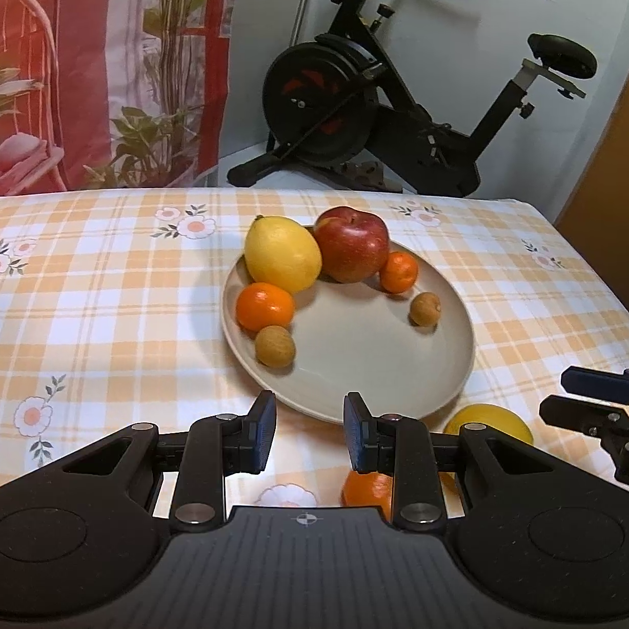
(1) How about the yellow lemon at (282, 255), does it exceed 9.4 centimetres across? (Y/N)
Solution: N
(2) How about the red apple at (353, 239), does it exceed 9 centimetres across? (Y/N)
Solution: N
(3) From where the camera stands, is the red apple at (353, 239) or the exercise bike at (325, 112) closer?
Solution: Going with the red apple.
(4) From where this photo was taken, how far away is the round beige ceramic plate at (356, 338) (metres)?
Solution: 0.290 metres, roughly.
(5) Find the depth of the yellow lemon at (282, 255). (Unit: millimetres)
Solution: Maybe 271 millimetres.
